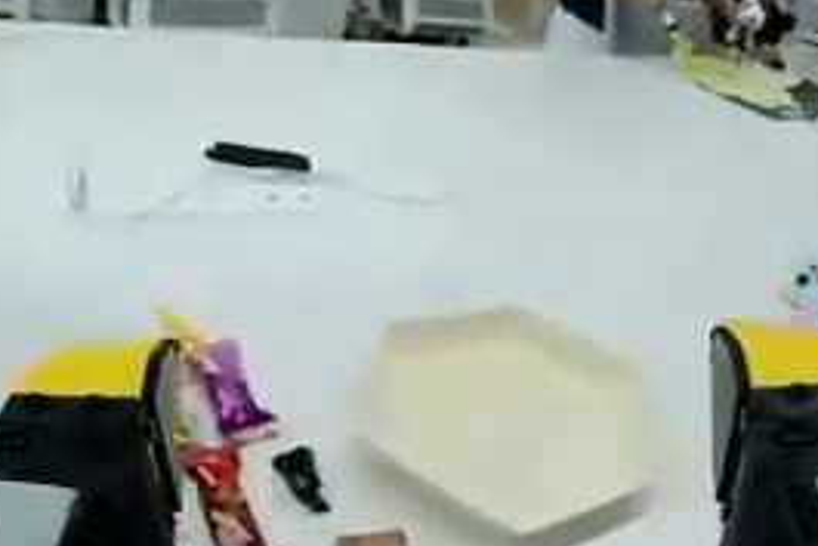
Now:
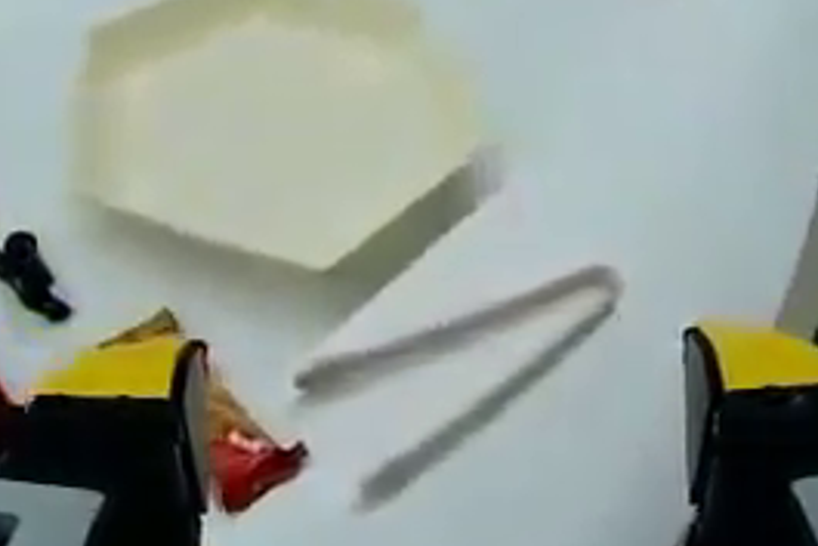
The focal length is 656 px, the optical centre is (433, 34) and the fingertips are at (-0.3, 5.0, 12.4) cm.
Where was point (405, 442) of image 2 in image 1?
out of view
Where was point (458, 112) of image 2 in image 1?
[641, 453]
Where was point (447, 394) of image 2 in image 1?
out of view
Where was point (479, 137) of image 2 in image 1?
[652, 475]
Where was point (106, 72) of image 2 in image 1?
[392, 354]
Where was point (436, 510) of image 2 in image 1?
out of view
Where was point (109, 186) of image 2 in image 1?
[382, 437]
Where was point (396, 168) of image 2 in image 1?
[586, 479]
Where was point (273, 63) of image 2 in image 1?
[515, 378]
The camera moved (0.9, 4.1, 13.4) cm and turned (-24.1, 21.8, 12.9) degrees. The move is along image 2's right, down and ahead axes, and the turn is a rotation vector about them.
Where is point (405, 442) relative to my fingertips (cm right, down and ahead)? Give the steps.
In image 1: out of view, so can't triangulate
Depth by eye ≈ 20.5 cm
Right of the camera ≈ -1.0 cm
Down from the camera ≈ 14.8 cm
From the fingertips = (right, down, depth) - fingertips = (-1.0, 14.8, 20.5) - (-0.3, 5.0, 12.4) = (-0.7, 9.8, 8.1) cm
If I closed now, would that point be between the fingertips? no
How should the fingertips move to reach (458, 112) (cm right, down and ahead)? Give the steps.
In image 1: (641, 453)
Lens distortion: too large to triangulate
Depth by eye ≈ 33.6 cm
Right of the camera = (x - centre x) * depth / focal length = (458 - 433) * 33.6 / 656 = 1.3 cm
Down from the camera = (y - centre y) * depth / focal length = (112 - 34) * 33.6 / 656 = 4.0 cm
From the fingertips = (right, down, depth) - fingertips = (1.3, 4.0, 33.6) - (-0.3, 5.0, 12.4) = (1.6, -1.0, 21.2) cm
If I closed now, would that point be between the fingertips? no
